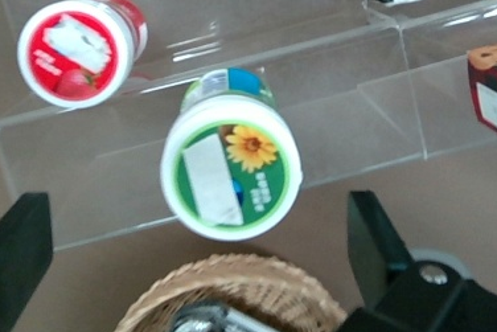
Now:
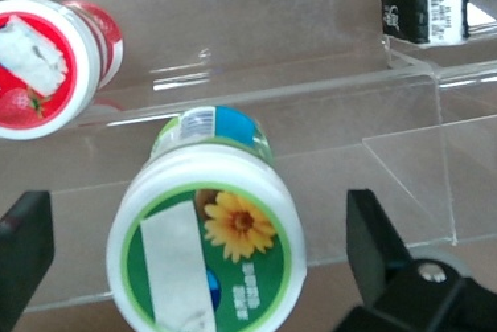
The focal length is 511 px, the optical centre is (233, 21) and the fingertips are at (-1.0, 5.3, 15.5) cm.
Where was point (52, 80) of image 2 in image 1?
[99, 60]
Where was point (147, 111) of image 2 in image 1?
[172, 78]
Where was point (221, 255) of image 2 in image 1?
[240, 169]
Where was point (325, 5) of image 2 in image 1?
out of view
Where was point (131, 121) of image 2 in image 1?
[161, 87]
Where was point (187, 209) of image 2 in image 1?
[214, 140]
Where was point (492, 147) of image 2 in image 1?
[452, 80]
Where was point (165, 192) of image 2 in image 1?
[197, 130]
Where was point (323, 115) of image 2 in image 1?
[312, 67]
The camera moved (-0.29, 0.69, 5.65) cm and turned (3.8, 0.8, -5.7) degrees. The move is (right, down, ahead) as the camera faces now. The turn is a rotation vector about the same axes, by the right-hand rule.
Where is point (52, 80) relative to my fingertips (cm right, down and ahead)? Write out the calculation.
In image 1: (99, 60)
Lens distortion: small
Without the rotation = (99, 60) rotated by (-3.8, -0.8, 5.7) degrees = (86, 80)
Shift in x = 86 - 52 = 34 px
Pixels from centre = 86 - 233 = -147 px
Depth = (focal length * move right - pixels from centre * move ahead) / shift = (511 * (-0.29) - (-147) * 5.65) / 34 = (-148.19 - (-830.55)) / 34 = 682.36 / 34 = 20.1 cm
Right of the camera = (x - centre x) * depth / focal length = (52 - 233) * 20.1 / 511 = -7.1 cm
Down from the camera = (y - centre y) * depth / focal length = (80 - 21) * 20.1 / 511 = 2.3 cm
Offset = (right, down, depth) - fingertips = (-7.1, 2.3, 20.1) - (-1.0, 5.3, 15.5) = (-6.1, -3.0, 4.6) cm
If I closed now, would that point be between the fingertips? no
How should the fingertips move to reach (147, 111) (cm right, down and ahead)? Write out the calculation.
In image 1: (172, 78)
Lens distortion: small, but the point shifts too little to triangulate reliably
Depth: about 22.8 cm
Right of the camera = (x - centre x) * depth / focal length = (147 - 233) * 22.8 / 511 = -3.8 cm
Down from the camera = (y - centre y) * depth / focal length = (111 - 21) * 22.8 / 511 = 4.0 cm
Offset = (right, down, depth) - fingertips = (-3.8, 4.0, 22.8) - (-1.0, 5.3, 15.5) = (-2.8, -1.3, 7.3) cm
If I closed now, would that point be between the fingertips? no
